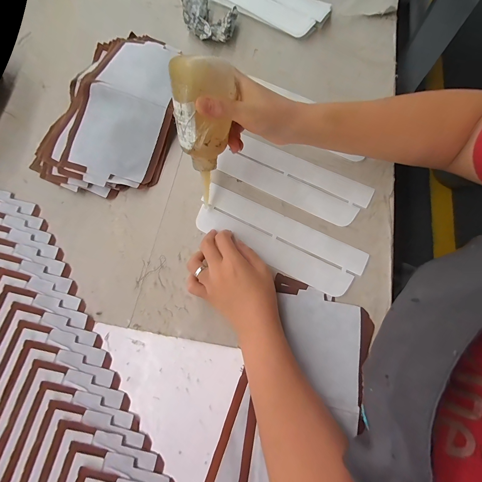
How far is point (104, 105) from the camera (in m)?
0.359
